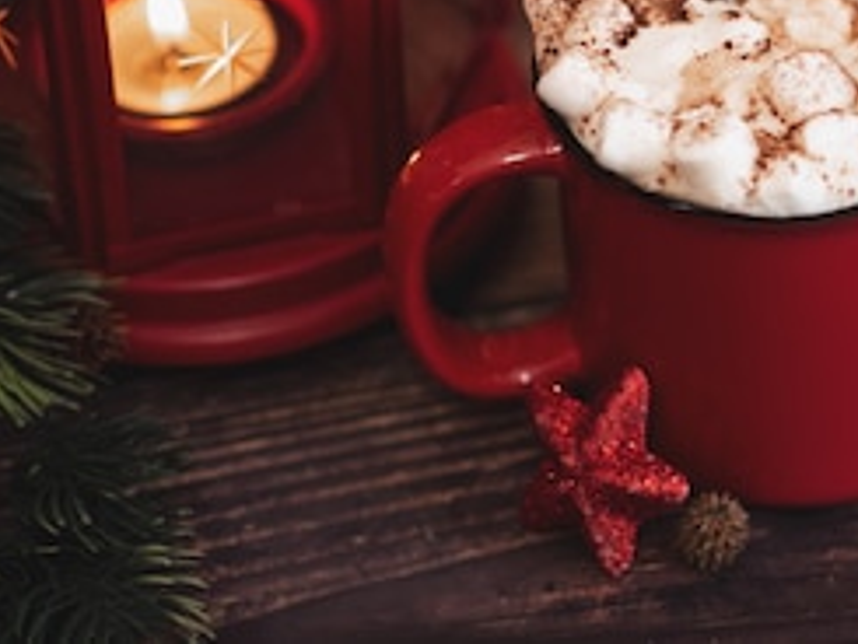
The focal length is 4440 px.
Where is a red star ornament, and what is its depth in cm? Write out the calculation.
Location: (600, 470)
Edges: (586, 404), (618, 575)
Size in the image = √((618 - 586)² + (575 - 404)²) = 174 px
Real size ≈ 3.1 cm
Depth = focal length · real size / size in the image = 4440 · 3.1 / 174 = 79.1 cm
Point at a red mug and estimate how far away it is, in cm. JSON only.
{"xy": [737, 309], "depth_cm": 78.5}
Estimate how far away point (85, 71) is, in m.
0.79
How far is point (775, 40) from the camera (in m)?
0.79
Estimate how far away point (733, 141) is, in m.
0.76
